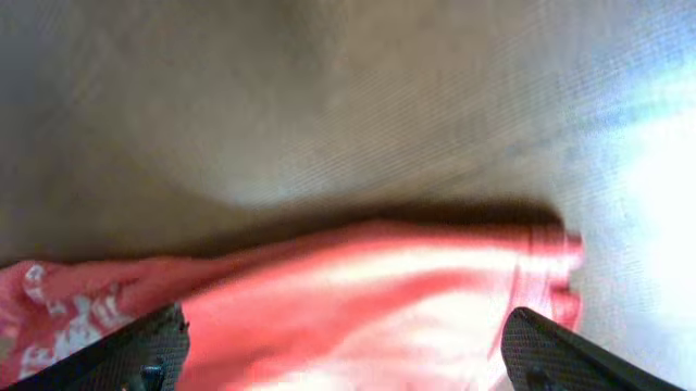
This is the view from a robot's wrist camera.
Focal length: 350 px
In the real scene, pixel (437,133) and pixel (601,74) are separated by 7.1 centimetres, point to point.
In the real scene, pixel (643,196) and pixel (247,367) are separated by 28.7 centimetres, point to point.
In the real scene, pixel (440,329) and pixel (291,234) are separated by 11.7 centimetres, point to point.
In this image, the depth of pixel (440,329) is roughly 22.9 centimetres.
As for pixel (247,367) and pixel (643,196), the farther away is pixel (247,367).
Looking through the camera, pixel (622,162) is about 16.1 centimetres away.
